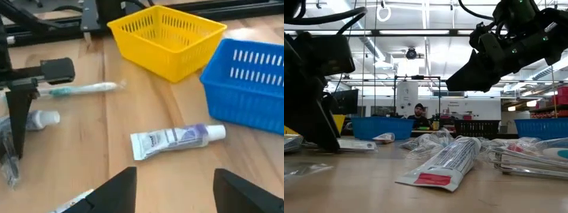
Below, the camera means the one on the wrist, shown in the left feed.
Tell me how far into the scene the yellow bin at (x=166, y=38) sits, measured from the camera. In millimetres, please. 454 millimetres
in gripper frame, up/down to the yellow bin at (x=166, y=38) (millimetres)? 52 millimetres up
